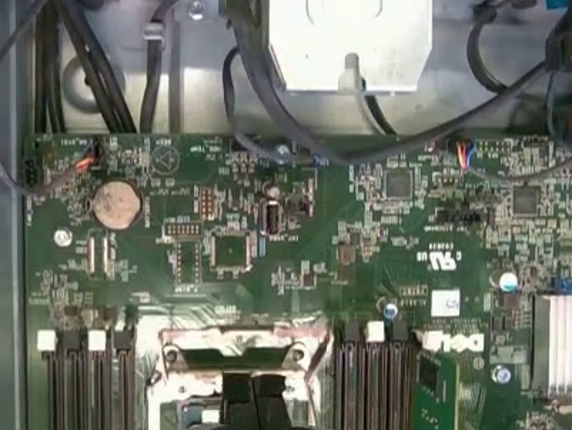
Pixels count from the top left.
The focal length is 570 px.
Please report how much more distance separates the camera from point (552, 313) than from point (337, 13). I need it in cm.
9.9 cm

Report the depth value at point (442, 350). I need it in cm.
26.7 cm

In this picture, how far from the camera is point (59, 39)? I need it in cm.
24.0 cm

What distance separates point (294, 275) from point (53, 282)? I need it in cm.
10.5 cm

How long would a straight line from point (59, 39) to point (552, 313) be? I need it in cm.
24.9 cm

Estimate depth: point (53, 282). I need it in cm.
23.6 cm

